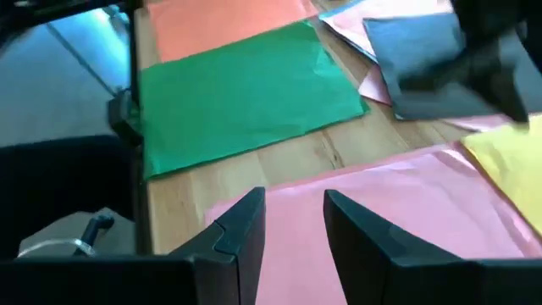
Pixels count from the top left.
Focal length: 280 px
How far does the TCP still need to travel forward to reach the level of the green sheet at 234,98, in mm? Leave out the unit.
317
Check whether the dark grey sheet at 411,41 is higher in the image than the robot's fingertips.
yes
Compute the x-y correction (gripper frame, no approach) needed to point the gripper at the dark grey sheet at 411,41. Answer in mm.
212 right and 71 up
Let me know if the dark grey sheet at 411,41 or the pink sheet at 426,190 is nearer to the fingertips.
pink sheet
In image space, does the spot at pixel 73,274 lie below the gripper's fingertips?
yes
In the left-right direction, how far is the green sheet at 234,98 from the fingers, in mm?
67 left
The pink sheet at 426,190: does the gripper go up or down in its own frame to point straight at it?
down
